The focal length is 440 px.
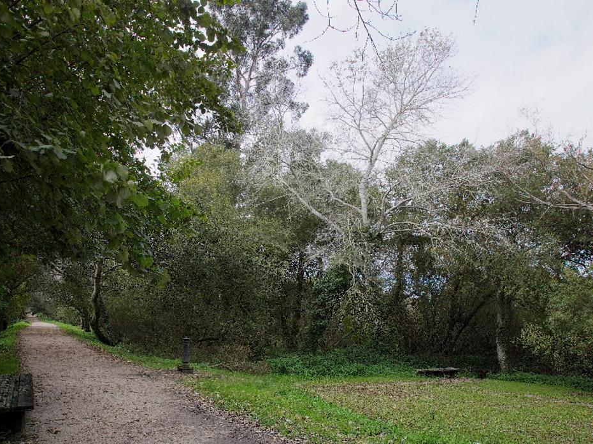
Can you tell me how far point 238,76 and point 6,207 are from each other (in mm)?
17823

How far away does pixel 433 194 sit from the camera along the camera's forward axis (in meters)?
14.3

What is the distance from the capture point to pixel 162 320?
532 inches

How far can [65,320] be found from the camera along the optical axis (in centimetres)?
4079

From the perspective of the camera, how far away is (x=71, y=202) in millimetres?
2904

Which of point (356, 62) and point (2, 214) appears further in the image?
point (356, 62)

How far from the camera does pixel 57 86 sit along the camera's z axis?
327 cm

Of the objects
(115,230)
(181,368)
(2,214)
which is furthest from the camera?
(181,368)

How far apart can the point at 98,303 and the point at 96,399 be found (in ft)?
30.2

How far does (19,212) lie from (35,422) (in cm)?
390

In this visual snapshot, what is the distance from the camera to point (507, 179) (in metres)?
15.2

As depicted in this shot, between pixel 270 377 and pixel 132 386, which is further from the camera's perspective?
pixel 270 377

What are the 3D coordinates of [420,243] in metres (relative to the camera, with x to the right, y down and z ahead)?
(4.94, 0.85, 17.26)

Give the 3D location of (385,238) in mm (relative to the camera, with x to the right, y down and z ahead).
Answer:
(3418, 646, 16659)

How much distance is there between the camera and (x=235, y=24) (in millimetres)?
19977

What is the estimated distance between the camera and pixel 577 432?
23.3 ft

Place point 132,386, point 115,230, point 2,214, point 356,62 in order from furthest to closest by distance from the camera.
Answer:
point 356,62, point 132,386, point 2,214, point 115,230

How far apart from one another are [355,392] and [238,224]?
5989 mm

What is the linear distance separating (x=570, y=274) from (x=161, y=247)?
1125 cm

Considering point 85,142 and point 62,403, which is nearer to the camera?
point 85,142

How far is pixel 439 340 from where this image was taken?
18147mm

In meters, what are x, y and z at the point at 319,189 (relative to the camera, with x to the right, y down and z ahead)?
(0.83, -1.15, 15.63)

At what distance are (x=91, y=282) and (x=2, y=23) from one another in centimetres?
1522
